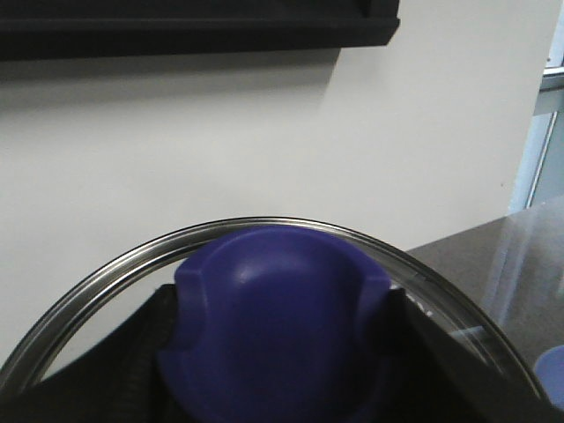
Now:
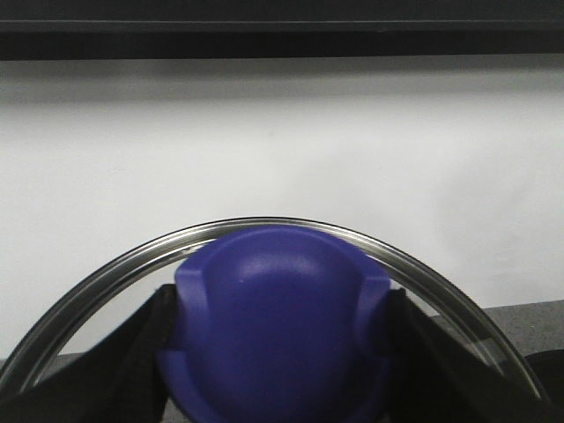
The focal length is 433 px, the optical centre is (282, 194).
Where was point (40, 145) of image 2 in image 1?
out of view
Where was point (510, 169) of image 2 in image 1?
[227, 170]
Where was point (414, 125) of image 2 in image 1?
[106, 136]
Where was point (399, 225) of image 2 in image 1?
[123, 243]
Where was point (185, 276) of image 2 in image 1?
moved
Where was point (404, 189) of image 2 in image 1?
[116, 205]
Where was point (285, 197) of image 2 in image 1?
out of view
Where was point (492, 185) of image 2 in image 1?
[213, 188]
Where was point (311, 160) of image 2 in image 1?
out of view
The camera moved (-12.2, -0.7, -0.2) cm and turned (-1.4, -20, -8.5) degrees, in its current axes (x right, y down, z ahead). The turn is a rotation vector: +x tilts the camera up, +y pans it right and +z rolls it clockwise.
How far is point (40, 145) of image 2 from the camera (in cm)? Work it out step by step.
Same point in image 1: out of view, so can't triangulate
Depth: about 33.7 cm
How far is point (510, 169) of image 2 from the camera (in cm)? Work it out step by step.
Same point in image 1: (227, 170)
Lens distortion: small
With the camera's turn undone = (227, 170) rotated by (1.4, 20, 8.5) degrees = (385, 162)
Parallax in x = 385 - 510 = -125 px
Pixels from centre = 385 - 282 = 103 px
Depth = (focal length * move right - pixels from centre * move ahead) / parallax = (433 * (-12.2) - 103 * (-0.2)) / (-125) = (-5282.6 - (-20.6)) / (-125) = -5262 / (-125) = 42.1 cm
